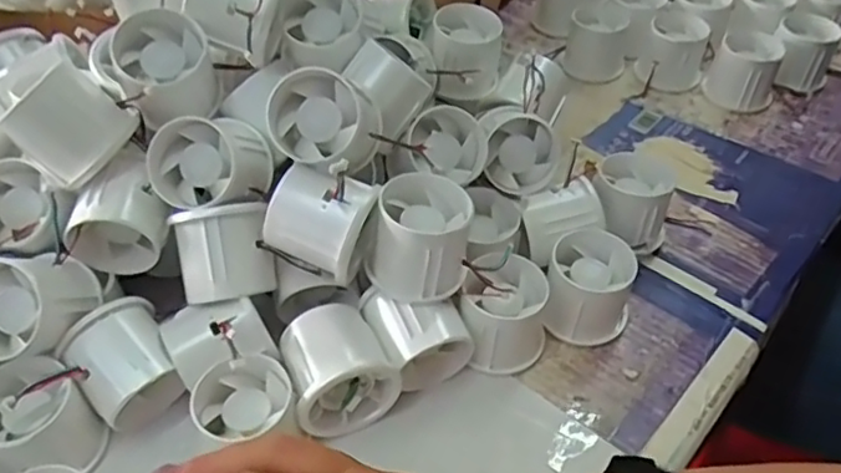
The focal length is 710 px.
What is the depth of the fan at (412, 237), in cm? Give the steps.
Edges: (418, 172), (418, 301)
Real size: about 7.3 cm
Apparent size = 301 - 172 = 129 px
Depth = focal length * real size / apparent size = 710 * 7.3 / 129 = 40.2 cm
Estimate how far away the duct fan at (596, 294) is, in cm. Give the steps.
Edges: (591, 227), (590, 346)
Real size: about 7.4 cm
Apparent size = sqrt((591 - 590)^2 + (346 - 227)^2) = 119 px
Depth = focal length * real size / apparent size = 710 * 7.4 / 119 = 44.2 cm
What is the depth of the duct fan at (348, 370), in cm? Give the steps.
Edges: (324, 304), (355, 431)
Real size: about 7.3 cm
Apparent size = sqrt((355 - 324)^2 + (431 - 304)^2) = 131 px
Depth = focal length * real size / apparent size = 710 * 7.3 / 131 = 39.6 cm
